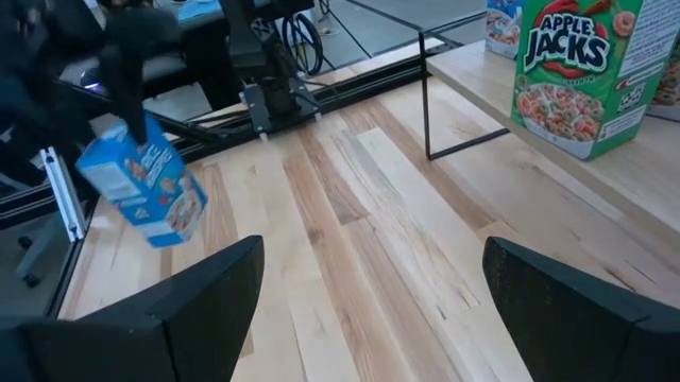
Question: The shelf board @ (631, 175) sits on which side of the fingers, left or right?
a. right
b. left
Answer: a

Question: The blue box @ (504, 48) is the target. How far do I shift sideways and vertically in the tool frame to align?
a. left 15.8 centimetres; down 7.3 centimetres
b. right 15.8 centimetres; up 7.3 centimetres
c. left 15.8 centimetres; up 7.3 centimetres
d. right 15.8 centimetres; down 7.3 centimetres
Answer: b

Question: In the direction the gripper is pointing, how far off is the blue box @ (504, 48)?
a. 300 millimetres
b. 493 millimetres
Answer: a

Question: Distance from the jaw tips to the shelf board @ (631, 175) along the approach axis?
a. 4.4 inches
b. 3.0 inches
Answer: a

